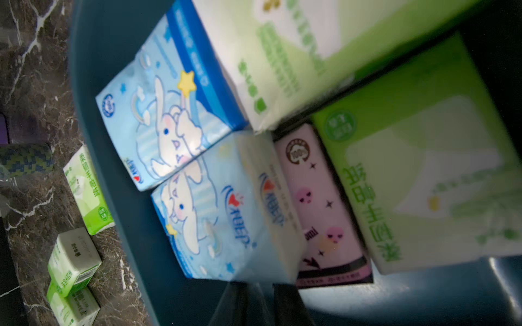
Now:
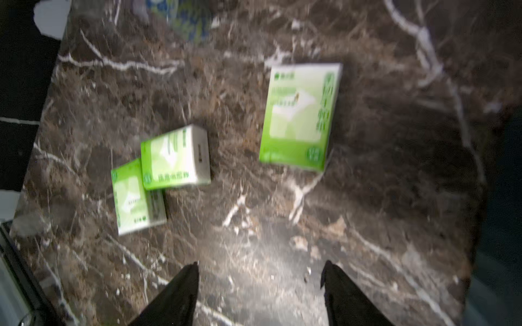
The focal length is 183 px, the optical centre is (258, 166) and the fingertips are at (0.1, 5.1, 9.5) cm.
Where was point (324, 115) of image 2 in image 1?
[92, 184]
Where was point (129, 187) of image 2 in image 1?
[56, 303]
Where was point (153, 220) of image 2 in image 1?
[81, 317]
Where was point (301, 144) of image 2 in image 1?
[94, 210]
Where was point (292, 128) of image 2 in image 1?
[86, 203]
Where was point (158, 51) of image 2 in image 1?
[40, 188]
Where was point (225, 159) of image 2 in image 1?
[101, 239]
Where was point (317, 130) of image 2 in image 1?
[95, 196]
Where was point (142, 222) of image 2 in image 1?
[72, 324]
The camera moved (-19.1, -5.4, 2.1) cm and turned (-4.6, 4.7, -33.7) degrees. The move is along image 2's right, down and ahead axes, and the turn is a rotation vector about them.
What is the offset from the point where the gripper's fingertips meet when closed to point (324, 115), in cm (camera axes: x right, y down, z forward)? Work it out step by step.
Match in image 1: (92, 184)
Lens distortion: small
Without the rotation = (92, 184) rotated by (4.6, -4.7, 33.7) degrees = (84, 62)
Disparity in x = 84 - 324 = -240 px
Pixels from centre = 84 - 258 = -174 px
Depth = (focal length × move right - pixels from centre × move ahead) / disparity = (183 × (-19.1) - (-174) × 2.1) / (-240) = (-3495.3 - (-365.4)) / (-240) = -3129.9 / (-240) = 13.0 cm
Right of the camera ≈ 4.7 cm
Down from the camera ≈ -3.4 cm
From the fingertips = (right, down, depth) - fingertips = (4.7, -3.4, 13.0) - (0.1, 5.1, 9.5) = (4.6, -8.5, 3.5) cm
Would the fingertips close on that exact spot? no
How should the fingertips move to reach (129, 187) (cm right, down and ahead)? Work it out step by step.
Match in image 1: (56, 303)
Lens distortion: small
Without the rotation = (56, 303) rotated by (4.6, -4.7, 33.7) degrees = (-17, 149)
Disparity in x = -17 - 129 = -146 px
Pixels from centre = -17 - 258 = -275 px
Depth = (focal length × move right - pixels from centre × move ahead) / disparity = (183 × (-19.1) - (-275) × 2.1) / (-146) = (-3495.3 - (-577.5)) / (-146) = -2917.8 / (-146) = 20.0 cm
Right of the camera = (x - centre x) × depth / focal length = (129 - 258) × 20.0 / 183 = -14.1 cm
Down from the camera = (y - centre y) × depth / focal length = (187 - 166) × 20.0 / 183 = 2.3 cm
From the fingertips = (right, down, depth) - fingertips = (-14.1, 2.3, 20.0) - (0.1, 5.1, 9.5) = (-14.2, -2.8, 10.5) cm
Would the fingertips close on that exact spot? no
